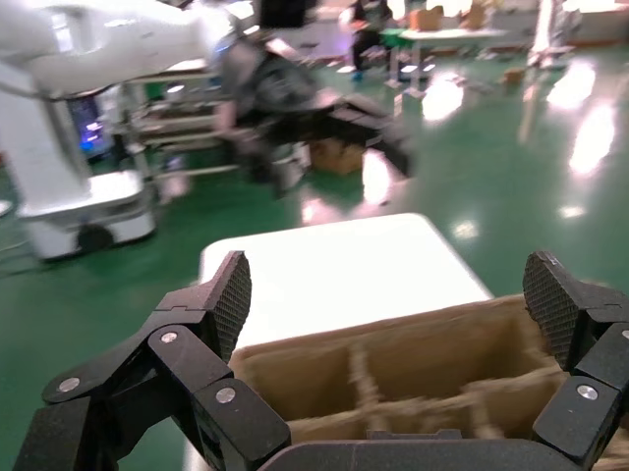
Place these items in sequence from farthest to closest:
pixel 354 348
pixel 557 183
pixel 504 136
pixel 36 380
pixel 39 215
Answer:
1. pixel 504 136
2. pixel 557 183
3. pixel 39 215
4. pixel 36 380
5. pixel 354 348

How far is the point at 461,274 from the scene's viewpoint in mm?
915

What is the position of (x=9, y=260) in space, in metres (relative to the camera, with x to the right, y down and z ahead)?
(-1.644, 0.137, 2.485)

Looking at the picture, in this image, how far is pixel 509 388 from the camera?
1.223 ft

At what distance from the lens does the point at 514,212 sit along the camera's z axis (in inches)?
98.96

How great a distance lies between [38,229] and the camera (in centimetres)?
227.4

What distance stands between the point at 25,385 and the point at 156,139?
5.549ft

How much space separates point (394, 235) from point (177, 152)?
3.077 metres

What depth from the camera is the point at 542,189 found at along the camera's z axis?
2726mm

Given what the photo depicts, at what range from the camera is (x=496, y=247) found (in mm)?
2219

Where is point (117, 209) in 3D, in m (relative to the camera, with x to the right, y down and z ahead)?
(-1.025, -0.136, 2.361)

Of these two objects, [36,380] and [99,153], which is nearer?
[36,380]

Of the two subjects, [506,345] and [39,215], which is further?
[39,215]

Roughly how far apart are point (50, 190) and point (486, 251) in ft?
7.287

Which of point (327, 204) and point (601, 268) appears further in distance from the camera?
point (327, 204)

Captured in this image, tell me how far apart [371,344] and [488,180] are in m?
2.766

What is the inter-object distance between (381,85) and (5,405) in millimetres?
5075

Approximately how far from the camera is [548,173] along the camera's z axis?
9.598ft

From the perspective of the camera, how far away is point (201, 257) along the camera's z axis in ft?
7.733

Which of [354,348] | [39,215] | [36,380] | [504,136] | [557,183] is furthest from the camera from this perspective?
[504,136]

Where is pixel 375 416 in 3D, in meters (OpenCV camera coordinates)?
(0.053, 0.154, 0.358)

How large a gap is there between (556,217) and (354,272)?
2022mm

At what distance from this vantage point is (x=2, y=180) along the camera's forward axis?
3.474 metres
